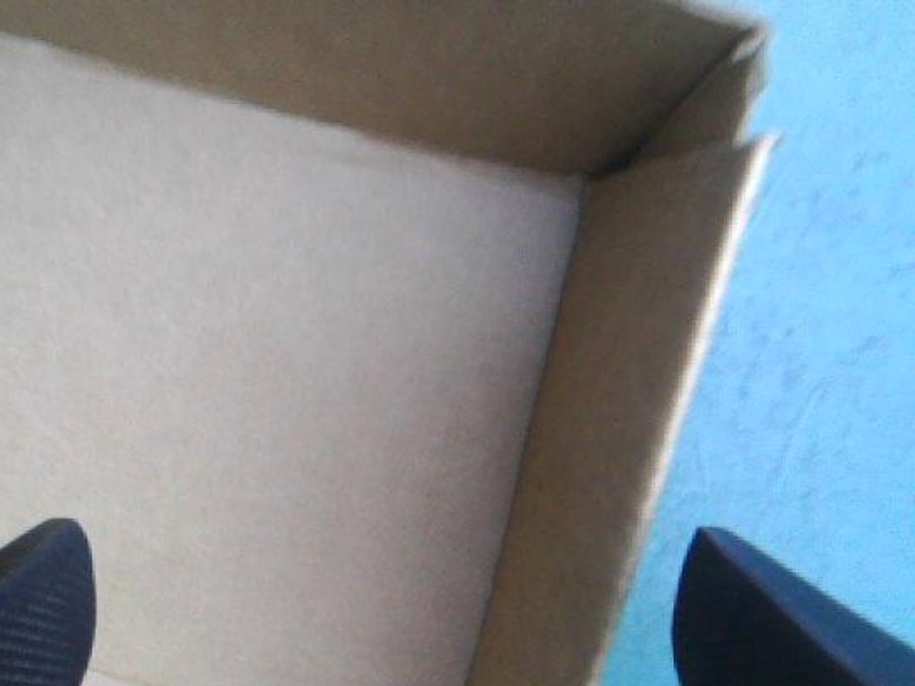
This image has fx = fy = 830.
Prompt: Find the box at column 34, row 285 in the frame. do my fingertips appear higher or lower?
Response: lower

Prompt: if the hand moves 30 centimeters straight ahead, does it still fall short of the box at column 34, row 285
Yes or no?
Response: no

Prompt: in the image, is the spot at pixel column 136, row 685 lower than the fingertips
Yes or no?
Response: yes

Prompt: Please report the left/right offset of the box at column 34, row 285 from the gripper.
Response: 10.3 centimeters left

